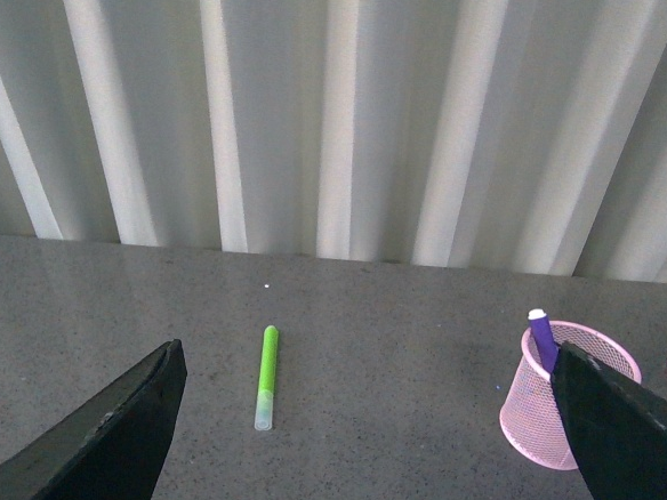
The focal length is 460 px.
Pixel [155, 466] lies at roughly 9 centimetres from the camera.
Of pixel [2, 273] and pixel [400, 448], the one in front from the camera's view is pixel [400, 448].
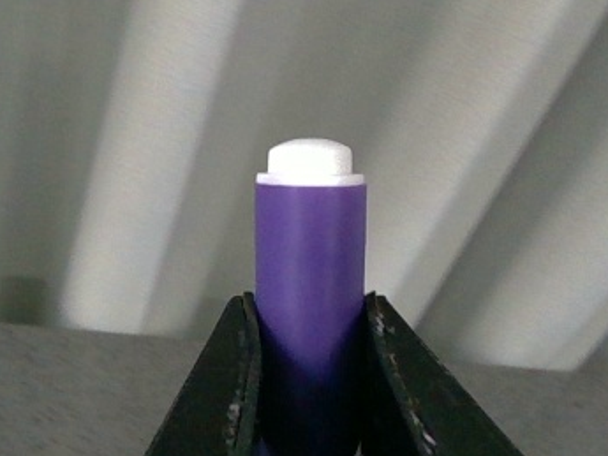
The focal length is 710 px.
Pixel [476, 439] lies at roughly 7 centimetres from the camera.
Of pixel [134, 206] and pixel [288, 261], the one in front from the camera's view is pixel [288, 261].
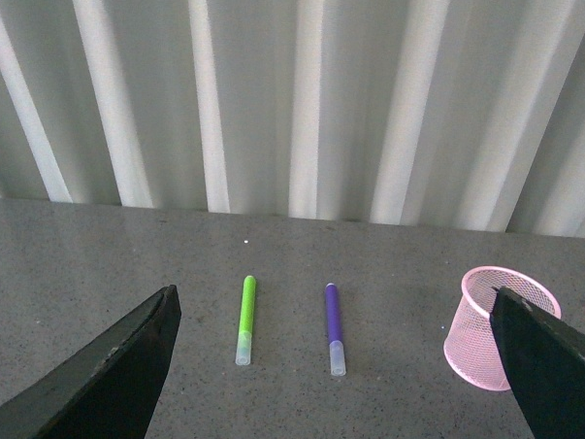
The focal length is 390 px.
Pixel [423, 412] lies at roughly 38 centimetres from the camera.
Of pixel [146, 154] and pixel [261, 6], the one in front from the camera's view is pixel [261, 6].
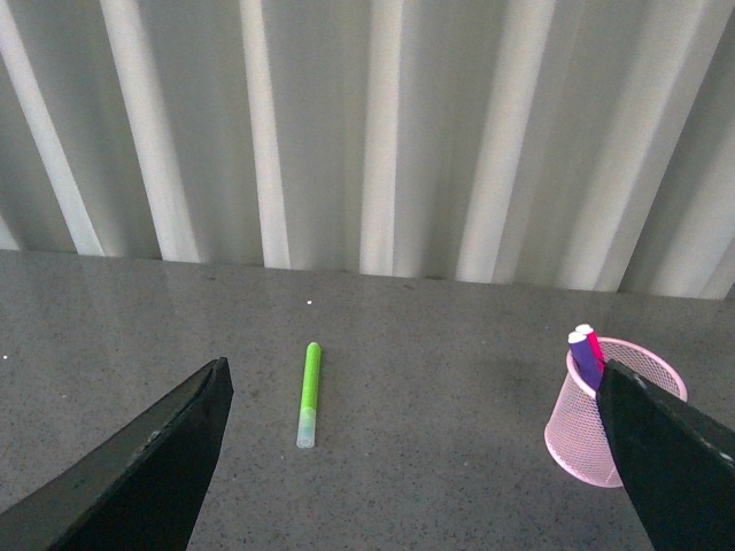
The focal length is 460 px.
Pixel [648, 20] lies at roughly 50 centimetres from the camera.
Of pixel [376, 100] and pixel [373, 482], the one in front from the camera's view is pixel [373, 482].
